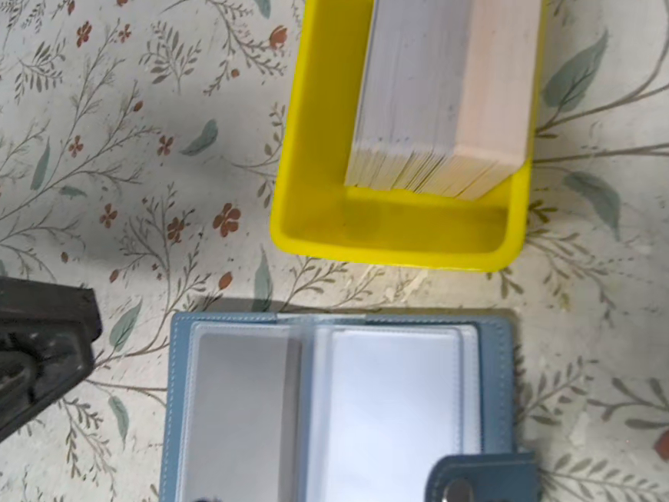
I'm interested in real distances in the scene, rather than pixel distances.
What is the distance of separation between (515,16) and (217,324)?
0.561ft

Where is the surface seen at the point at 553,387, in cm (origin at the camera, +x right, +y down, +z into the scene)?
(7.6, 4.4, 17.7)

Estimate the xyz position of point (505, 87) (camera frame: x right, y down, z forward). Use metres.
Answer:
(0.052, -0.047, 0.154)

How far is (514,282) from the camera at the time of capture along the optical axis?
0.622 feet

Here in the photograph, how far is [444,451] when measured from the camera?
0.599ft

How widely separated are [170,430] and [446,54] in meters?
0.198

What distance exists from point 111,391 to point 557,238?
9.32 inches

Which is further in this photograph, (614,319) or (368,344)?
(368,344)

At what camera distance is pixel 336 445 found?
20.7 cm

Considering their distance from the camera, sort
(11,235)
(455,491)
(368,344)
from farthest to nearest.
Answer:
(11,235), (368,344), (455,491)

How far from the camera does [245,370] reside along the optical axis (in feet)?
0.754

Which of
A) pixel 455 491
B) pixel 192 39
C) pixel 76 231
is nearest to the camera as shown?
pixel 455 491

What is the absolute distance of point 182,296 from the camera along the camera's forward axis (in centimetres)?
27.3

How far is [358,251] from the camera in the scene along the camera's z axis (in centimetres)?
18.0

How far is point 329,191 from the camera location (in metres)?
0.216

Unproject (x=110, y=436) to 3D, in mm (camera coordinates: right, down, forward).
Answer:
(-118, 91, 281)

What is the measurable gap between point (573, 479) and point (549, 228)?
80 millimetres

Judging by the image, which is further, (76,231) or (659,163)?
(76,231)

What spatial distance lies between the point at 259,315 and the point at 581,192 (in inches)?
5.55

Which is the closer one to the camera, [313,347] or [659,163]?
[659,163]

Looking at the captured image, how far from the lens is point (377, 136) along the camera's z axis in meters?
0.173

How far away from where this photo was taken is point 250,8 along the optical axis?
28.4cm

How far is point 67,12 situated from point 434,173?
0.330 metres
